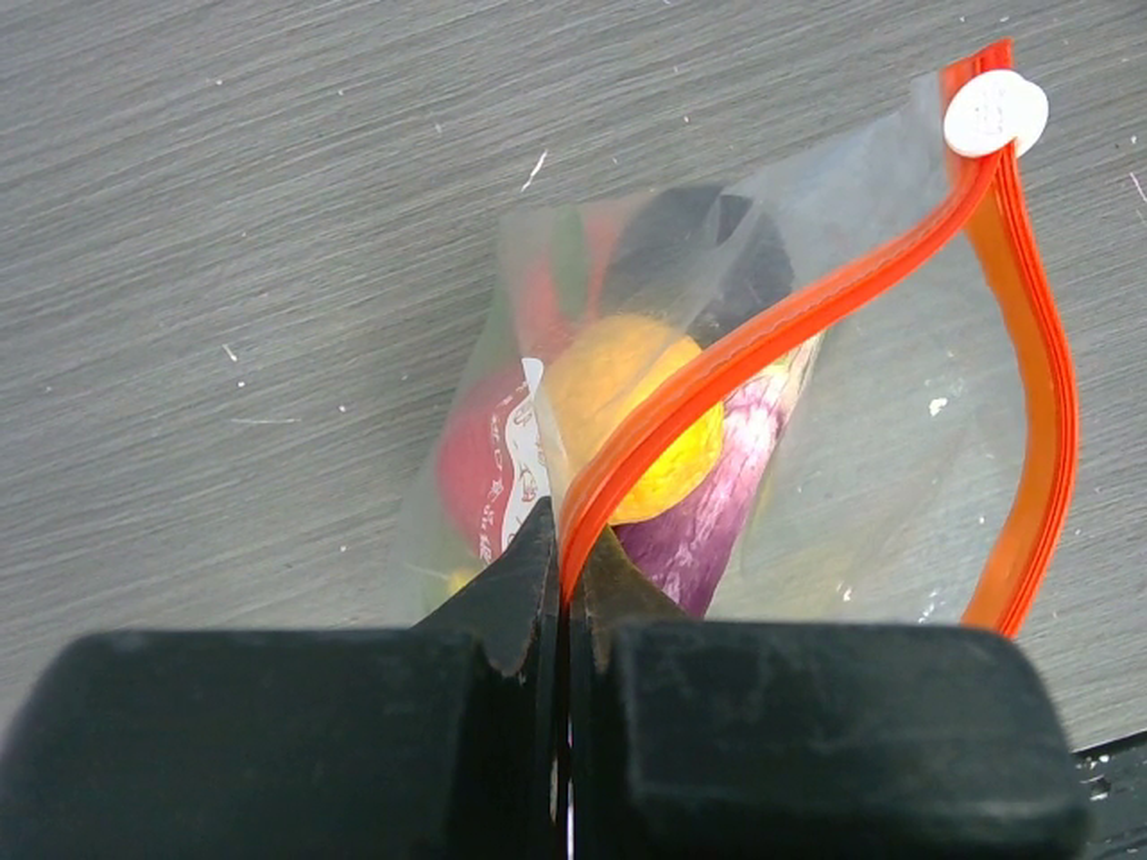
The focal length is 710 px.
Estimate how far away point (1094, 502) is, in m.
0.356
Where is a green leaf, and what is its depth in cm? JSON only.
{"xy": [567, 251], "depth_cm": 36.5}
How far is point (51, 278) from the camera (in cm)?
36.9
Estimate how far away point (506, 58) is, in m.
0.365
